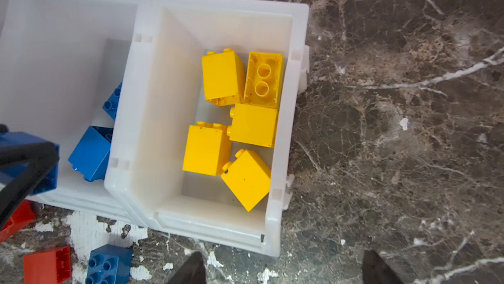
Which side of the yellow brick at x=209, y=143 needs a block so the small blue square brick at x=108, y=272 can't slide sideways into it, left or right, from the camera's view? left
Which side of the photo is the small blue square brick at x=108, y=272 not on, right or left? right
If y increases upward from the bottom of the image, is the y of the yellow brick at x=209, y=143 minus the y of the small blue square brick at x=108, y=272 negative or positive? positive
